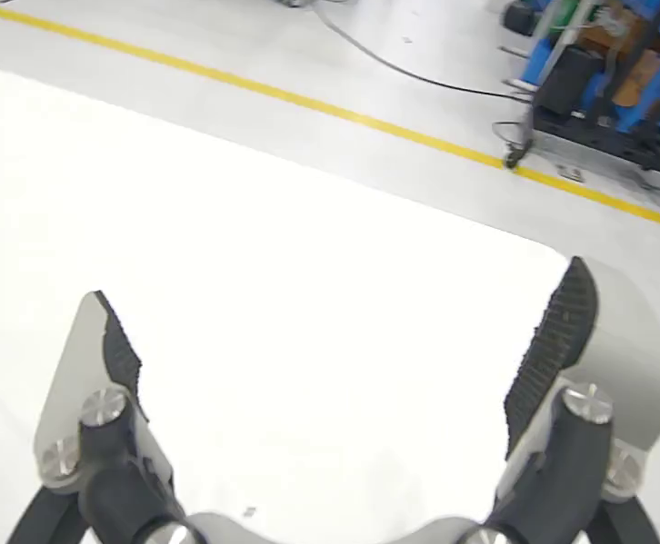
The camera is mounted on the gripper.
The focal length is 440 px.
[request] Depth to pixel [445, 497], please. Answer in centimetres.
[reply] 24.5 cm.
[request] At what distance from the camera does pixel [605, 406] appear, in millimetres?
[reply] 77 mm.
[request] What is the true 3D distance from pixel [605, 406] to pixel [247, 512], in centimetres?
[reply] 20.0 cm.
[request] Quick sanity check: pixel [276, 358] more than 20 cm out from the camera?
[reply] Yes.
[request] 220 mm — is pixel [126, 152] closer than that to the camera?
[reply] No.
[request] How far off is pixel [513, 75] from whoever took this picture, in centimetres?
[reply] 260.0 cm.
